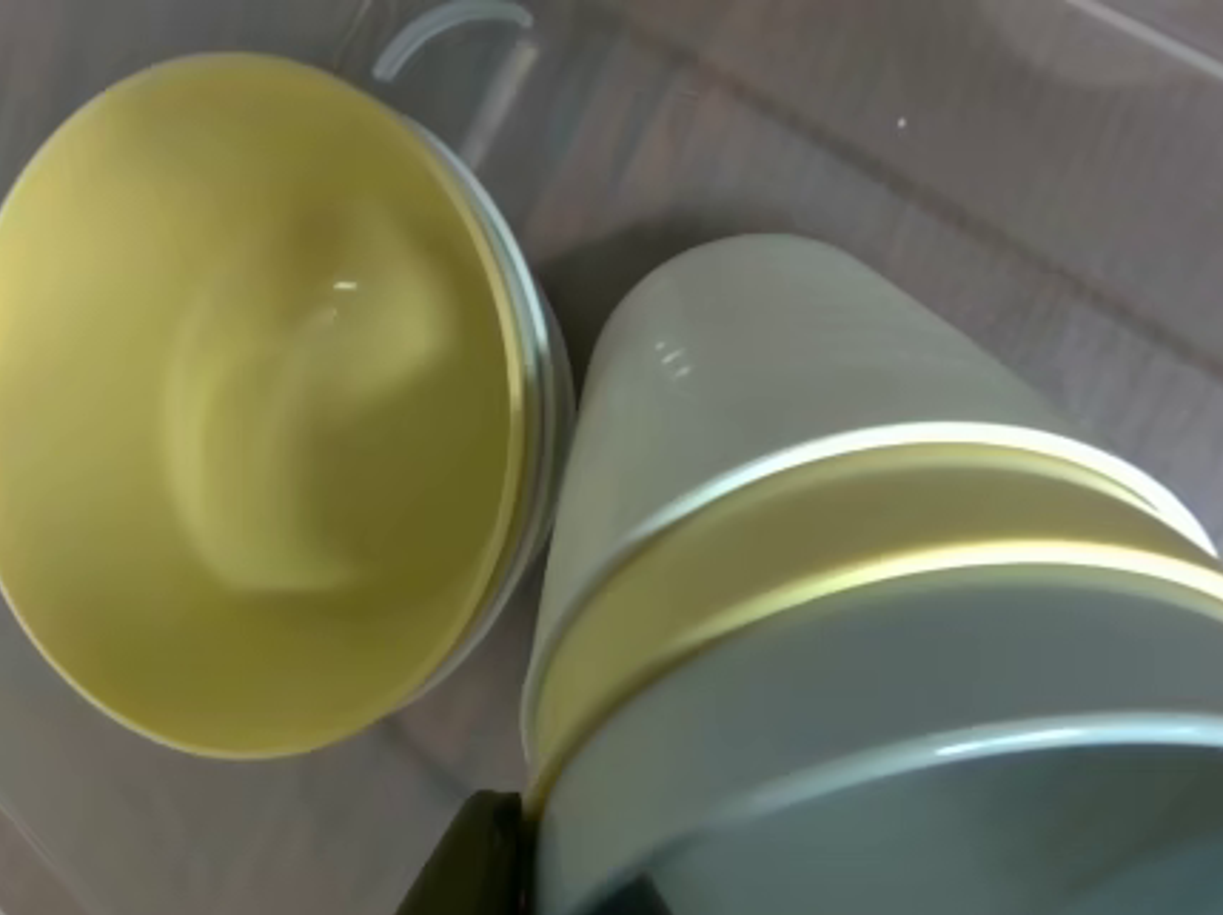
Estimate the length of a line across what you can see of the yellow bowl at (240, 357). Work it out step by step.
Real size ~ 12.3 cm
Opposite edges: (242, 55), (242, 756)
Size in pixels = 756 - 55 = 701 px
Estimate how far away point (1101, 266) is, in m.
0.16
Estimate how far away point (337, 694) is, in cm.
17.6
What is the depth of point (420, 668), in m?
0.16
